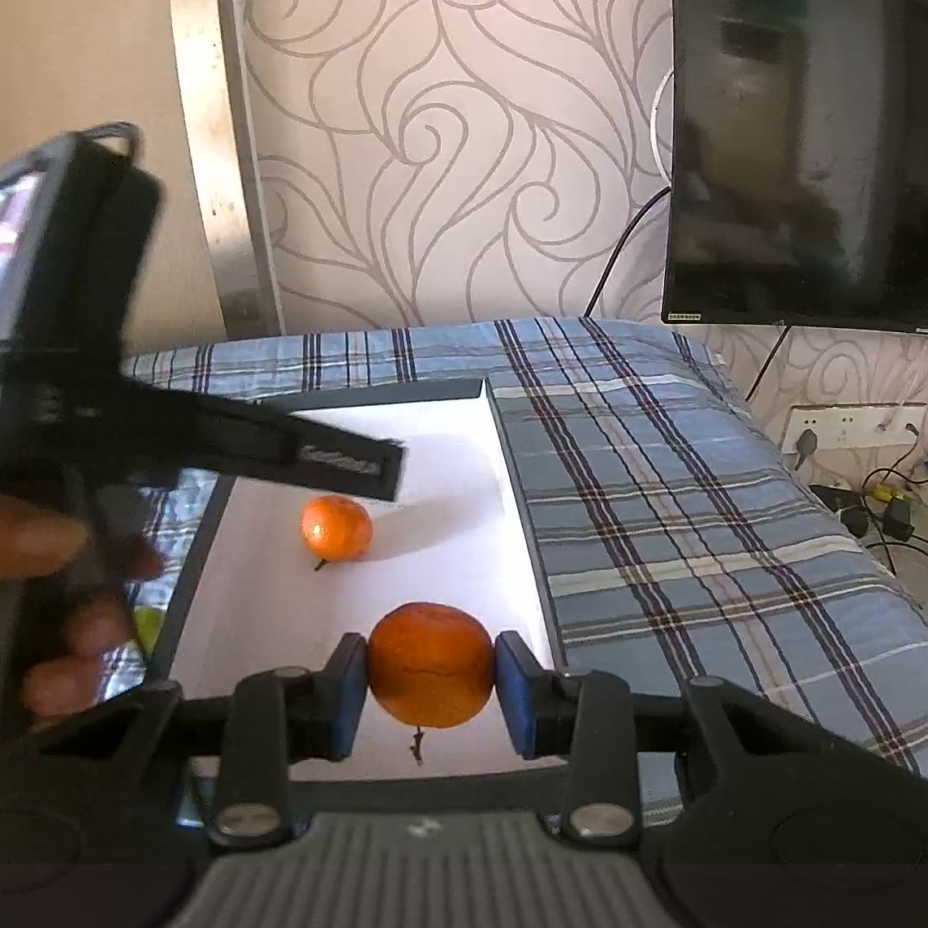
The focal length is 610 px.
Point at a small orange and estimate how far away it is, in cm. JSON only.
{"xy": [428, 653], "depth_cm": 12.5}
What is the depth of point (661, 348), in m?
0.552
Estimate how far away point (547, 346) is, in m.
0.543
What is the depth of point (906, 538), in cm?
80.5
